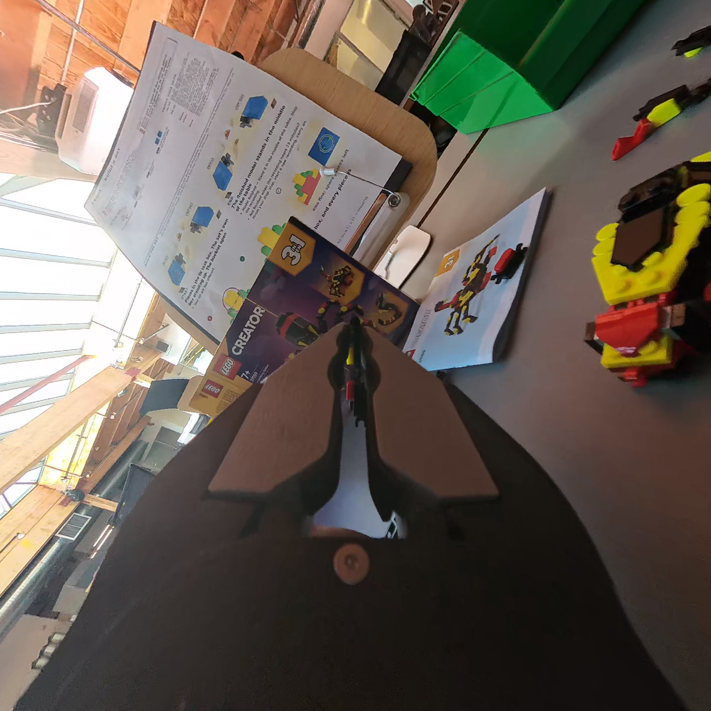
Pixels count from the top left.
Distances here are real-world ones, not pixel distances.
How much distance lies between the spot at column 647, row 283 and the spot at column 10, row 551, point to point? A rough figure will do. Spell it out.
Eight hundred seventeen centimetres
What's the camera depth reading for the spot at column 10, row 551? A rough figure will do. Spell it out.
Four hundred ninety centimetres
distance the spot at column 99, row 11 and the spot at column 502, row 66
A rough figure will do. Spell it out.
Four hundred fifty-seven centimetres
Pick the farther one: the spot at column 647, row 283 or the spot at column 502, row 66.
The spot at column 502, row 66
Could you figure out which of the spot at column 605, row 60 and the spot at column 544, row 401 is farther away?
The spot at column 605, row 60
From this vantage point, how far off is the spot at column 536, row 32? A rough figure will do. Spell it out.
Forty-one centimetres
